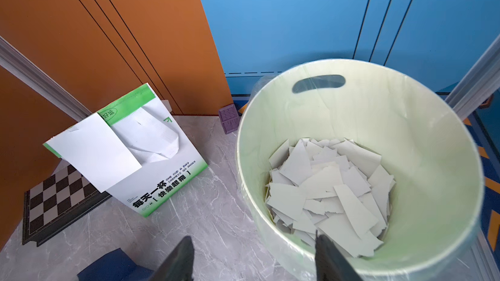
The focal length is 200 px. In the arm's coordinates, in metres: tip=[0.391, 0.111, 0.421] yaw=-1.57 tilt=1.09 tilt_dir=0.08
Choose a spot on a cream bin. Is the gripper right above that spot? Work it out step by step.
Cream bin: at (437, 173)
Going straight down, the gripper lands at: (286, 279)
Offset right in the image ~ 0.205 m
Offset up in the image ~ 0.097 m
Image right, in the arm's axes = (cos(yaw), sin(yaw)) = (cos(-1.57), sin(-1.57)) = (0.001, -1.000)
Image up, in the arm's axes = (-sin(yaw), cos(yaw)) = (1.000, 0.001)
Move = offset right * image right + offset up * image up = 0.205 * (0.001, -1.000) + 0.097 * (1.000, 0.001) = (0.097, -0.205) m
Target = tip + move = (0.391, 0.111) + (0.097, -0.205) = (0.488, -0.094) m
Length of the move = sqrt(0.097**2 + (-0.205)**2) = 0.227 m
Lined up (within 0.02 m)? 0.227 >= 0.02, so no
